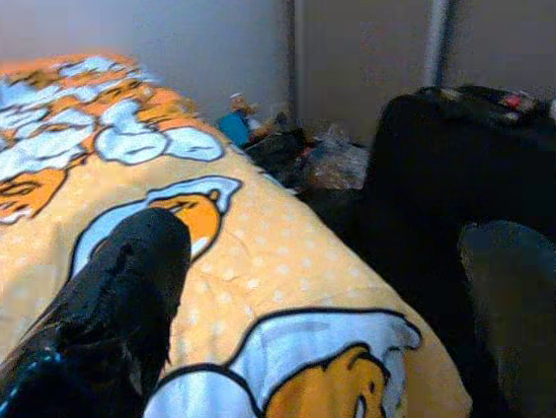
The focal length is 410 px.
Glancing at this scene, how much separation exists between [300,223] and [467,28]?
0.760 metres

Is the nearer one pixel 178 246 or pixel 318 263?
pixel 178 246

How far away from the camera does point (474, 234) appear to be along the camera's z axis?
0.097 m

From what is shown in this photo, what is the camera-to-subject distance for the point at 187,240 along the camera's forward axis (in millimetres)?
106

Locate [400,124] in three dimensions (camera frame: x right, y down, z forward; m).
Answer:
(0.253, -0.174, 0.830)

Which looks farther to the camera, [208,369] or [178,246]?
[208,369]

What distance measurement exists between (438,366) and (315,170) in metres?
0.714

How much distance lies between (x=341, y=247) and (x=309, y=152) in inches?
30.62

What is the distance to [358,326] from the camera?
0.380m

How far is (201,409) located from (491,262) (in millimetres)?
285

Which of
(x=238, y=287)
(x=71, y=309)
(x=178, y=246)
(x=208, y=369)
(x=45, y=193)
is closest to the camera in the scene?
(x=71, y=309)

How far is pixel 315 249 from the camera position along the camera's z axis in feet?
1.377

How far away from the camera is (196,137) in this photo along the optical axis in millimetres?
642

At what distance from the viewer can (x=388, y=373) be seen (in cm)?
39.5

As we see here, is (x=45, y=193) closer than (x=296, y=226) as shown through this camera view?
No

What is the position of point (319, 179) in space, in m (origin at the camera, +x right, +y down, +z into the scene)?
(0.113, -0.081, 1.110)

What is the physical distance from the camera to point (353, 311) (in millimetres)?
383

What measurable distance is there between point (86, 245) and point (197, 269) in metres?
0.123

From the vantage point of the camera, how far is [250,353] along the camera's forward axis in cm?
33.8

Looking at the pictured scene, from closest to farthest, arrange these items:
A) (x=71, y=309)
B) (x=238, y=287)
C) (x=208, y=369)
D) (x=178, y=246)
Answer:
(x=71, y=309) < (x=178, y=246) < (x=208, y=369) < (x=238, y=287)

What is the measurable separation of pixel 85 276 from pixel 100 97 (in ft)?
2.818

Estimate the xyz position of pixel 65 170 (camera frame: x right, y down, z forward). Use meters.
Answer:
(-0.287, -0.052, 0.562)

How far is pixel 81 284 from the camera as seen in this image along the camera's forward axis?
6.9cm
